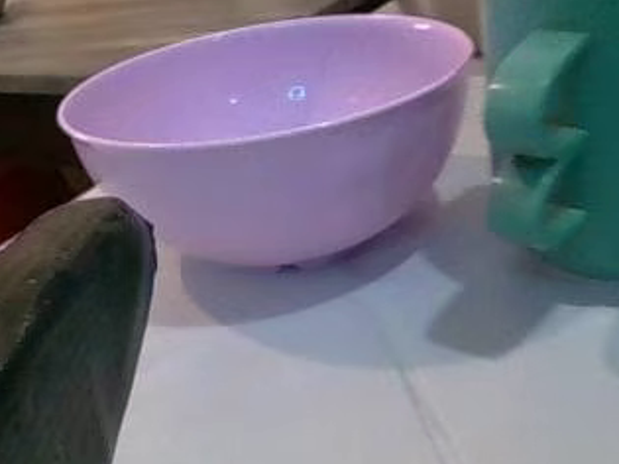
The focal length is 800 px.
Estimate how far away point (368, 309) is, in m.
0.249
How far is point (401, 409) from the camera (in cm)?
20.6
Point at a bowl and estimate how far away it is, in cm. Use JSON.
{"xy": [272, 144], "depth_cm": 21.5}
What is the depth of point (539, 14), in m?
0.199
